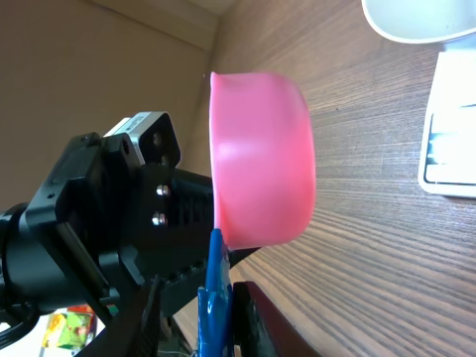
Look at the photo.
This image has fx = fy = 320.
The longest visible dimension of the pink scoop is 65 mm.
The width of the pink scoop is 35 mm.
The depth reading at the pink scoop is 106 mm.
